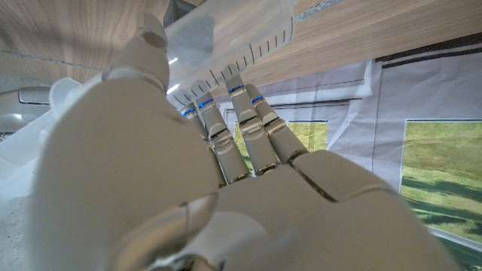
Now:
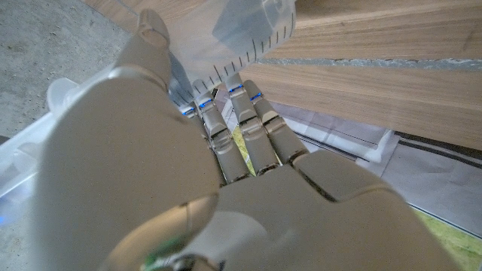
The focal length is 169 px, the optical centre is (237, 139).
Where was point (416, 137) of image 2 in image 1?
[396, 55]
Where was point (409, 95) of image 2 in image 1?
[359, 23]
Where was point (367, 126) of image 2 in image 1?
[348, 66]
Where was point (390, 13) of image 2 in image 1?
out of view
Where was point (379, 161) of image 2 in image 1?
[370, 94]
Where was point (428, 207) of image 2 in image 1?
[431, 114]
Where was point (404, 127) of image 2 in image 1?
[381, 51]
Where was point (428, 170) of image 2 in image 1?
[418, 80]
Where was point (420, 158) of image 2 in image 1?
[407, 72]
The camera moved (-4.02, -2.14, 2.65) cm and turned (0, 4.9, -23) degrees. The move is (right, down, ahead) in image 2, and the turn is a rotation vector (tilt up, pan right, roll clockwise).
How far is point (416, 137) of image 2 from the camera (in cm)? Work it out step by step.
Same point in image 1: (396, 55)
Lens distortion: small, but non-square pixels can throw off triangulation
Depth ≈ 36.7 cm
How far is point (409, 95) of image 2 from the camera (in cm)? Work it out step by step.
Same point in image 1: (359, 23)
Lens distortion: small, but non-square pixels can throw off triangulation
Depth ≈ 25.0 cm
